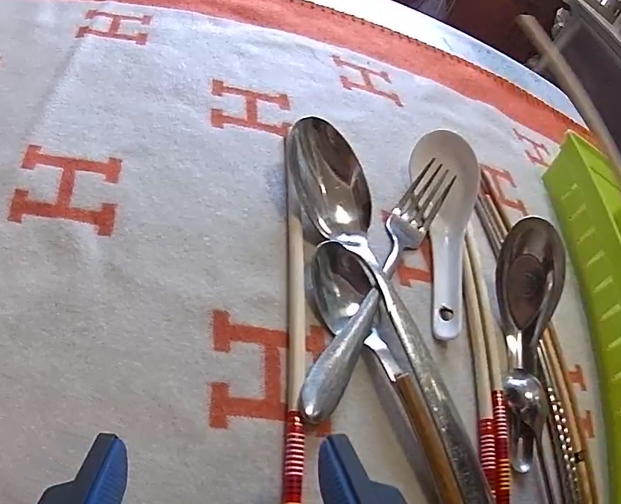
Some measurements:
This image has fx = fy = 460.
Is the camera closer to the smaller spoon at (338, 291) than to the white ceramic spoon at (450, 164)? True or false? true
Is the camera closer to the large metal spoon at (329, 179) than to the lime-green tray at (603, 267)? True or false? true
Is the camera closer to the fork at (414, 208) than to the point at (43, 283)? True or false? false
